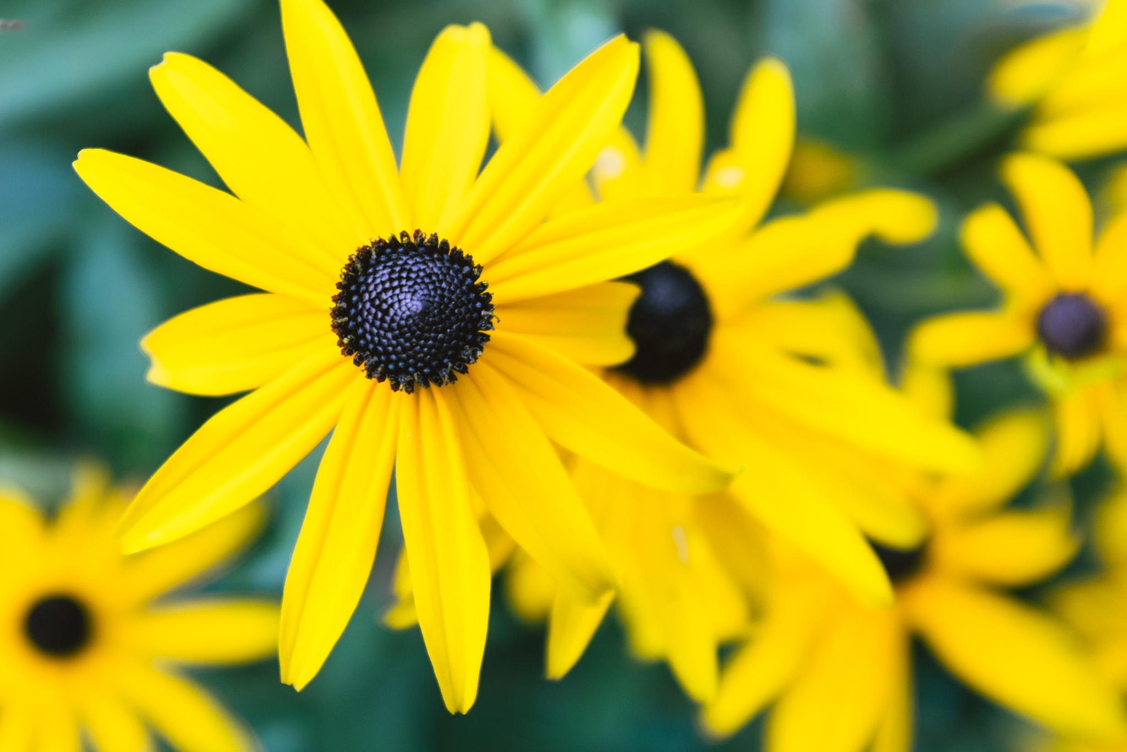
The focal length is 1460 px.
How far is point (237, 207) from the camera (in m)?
0.146
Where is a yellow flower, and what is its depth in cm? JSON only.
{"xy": [739, 385], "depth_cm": 17.6}
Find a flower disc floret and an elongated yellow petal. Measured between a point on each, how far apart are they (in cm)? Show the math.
Flower disc floret: at (411, 311), depth ≈ 14.4 cm
Elongated yellow petal: at (443, 545), depth ≈ 14.8 cm
Gap across the image ≈ 2.4 cm
Depth gap = 14.8 - 14.4 = 0.4 cm
Total distance = sqrt(gap across the image^2 + depth gap^2) = sqrt(2.4^2 + 0.4^2) = 2.4 cm
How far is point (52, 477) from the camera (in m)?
0.239
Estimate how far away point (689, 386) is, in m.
0.175
